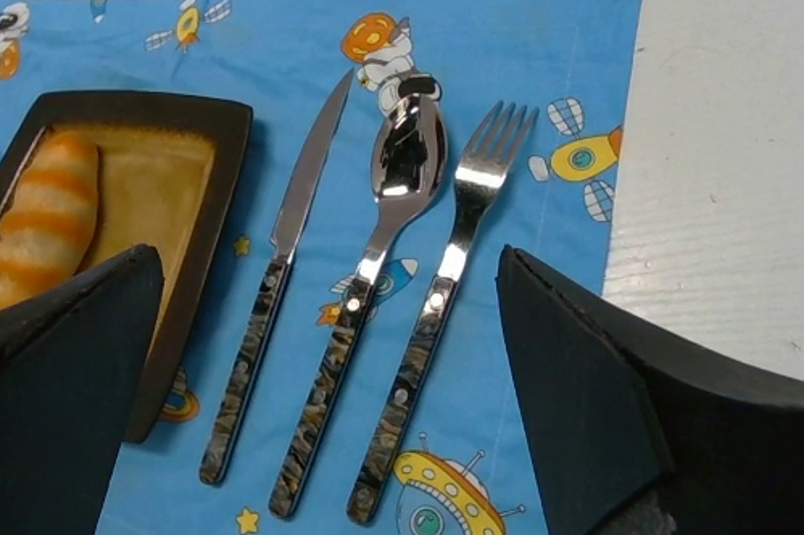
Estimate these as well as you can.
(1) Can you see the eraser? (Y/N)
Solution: N
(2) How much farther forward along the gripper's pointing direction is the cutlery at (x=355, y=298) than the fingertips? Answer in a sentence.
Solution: In the gripper's forward direction, the gap from the tips to the cutlery at (x=355, y=298) measures 7.3 cm.
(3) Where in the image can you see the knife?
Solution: (x=282, y=279)
